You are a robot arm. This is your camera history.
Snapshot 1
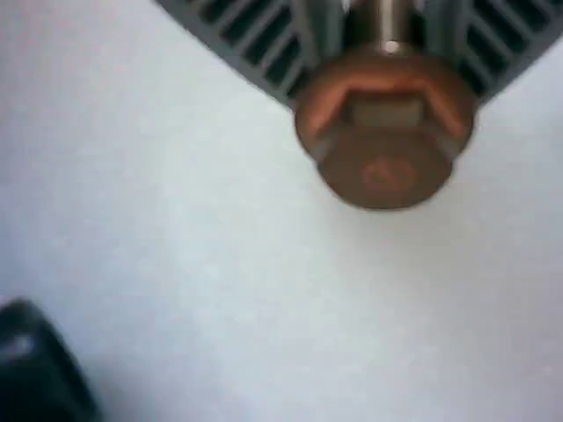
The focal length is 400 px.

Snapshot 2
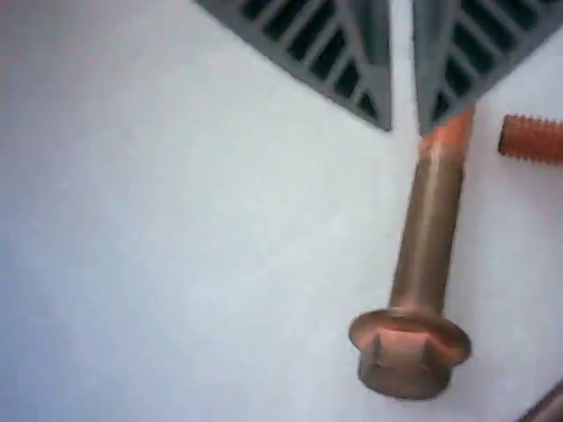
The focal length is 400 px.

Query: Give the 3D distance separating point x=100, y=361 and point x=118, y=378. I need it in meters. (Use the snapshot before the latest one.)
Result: Roughly 0.012 m
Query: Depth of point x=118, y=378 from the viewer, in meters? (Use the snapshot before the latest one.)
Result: Roughly 0.194 m
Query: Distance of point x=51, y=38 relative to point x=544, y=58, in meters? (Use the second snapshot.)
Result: Roughly 0.218 m
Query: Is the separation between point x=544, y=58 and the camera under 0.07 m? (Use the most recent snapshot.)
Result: No
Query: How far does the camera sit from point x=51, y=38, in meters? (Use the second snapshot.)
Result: Roughly 0.178 m
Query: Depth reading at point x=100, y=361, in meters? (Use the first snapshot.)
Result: Roughly 0.191 m
